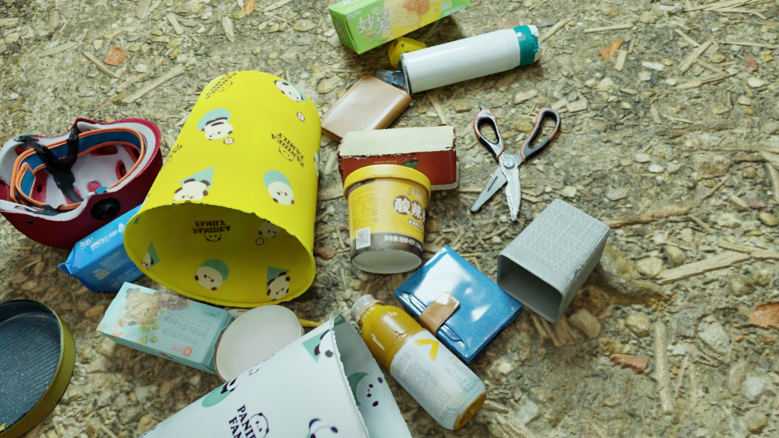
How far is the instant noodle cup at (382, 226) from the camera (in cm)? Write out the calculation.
Edges: (387, 164), (387, 274)
Actual size across the line of sight ≈ 14.6 cm
Apparent size = 274 − 164 = 110 px
Focal length ≈ 560 px
Depth = focal length × actual size / apparent size = 560 × 14.6 / 110 = 74.3 cm
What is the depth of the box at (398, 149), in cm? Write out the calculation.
Edges: (338, 162), (457, 156)
Actual size across the line of sight ≈ 17.1 cm
Apparent size = √((457 − 338)² + (162 − 156)²) = 119 px
Depth = focal length × actual size / apparent size = 560 × 17.1 / 119 = 80.5 cm
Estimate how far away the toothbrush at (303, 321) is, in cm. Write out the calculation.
Edges: (227, 311), (359, 329)
Actual size across the line of sight ≈ 17.6 cm
Apparent size = √((359 − 227)² + (329 − 311)²) = 133 px
Depth = focal length × actual size / apparent size = 560 × 17.6 / 133 = 74.1 cm
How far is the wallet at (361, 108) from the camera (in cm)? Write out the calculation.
Edges: (336, 140), (392, 85)
Actual size across the line of sight ≈ 12.8 cm
Apparent size = √((392 − 336)² + (140 − 85)²) = 78 px
Depth = focal length × actual size / apparent size = 560 × 12.8 / 78 = 91.9 cm
